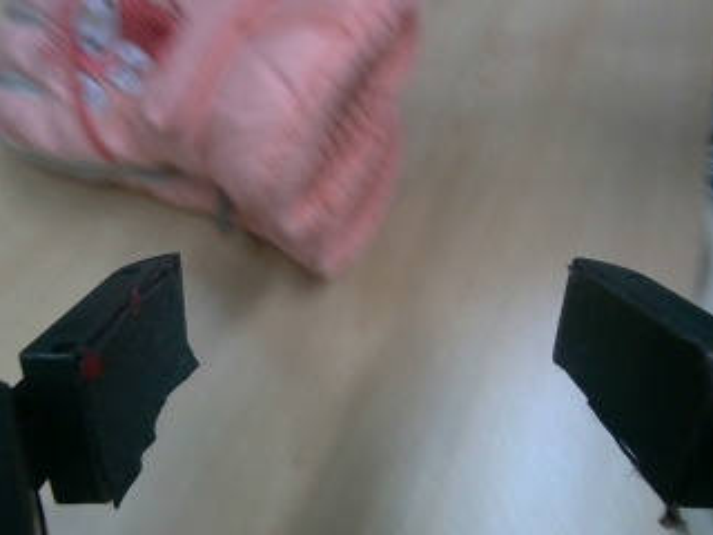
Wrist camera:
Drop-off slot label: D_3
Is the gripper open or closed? It is open.
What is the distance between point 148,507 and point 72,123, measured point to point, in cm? 16.0 cm.
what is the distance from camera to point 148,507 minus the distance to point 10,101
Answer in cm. -4.0 cm.
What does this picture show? It shows a pair of dark gripper jaws over a pale wood-toned surface, with a blurry pink fabric item near the top left.
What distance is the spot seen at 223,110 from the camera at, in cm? 16.3 cm.
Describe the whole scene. Two dark gripper jaws reach in from the left and right sides above a smooth, light wood-toned surface. A pink fabric item with a red and white decoration lies at the upper left, looking somewhat blurry. The surface between the jaws is clear, with a soft sheen toward the lower right.
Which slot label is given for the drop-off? D_3
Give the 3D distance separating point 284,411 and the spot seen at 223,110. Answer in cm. 11.3 cm.
